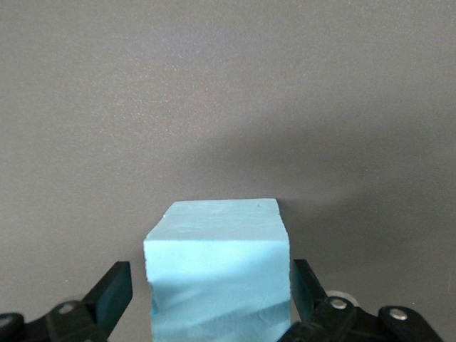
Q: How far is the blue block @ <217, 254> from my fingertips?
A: 6.2 cm
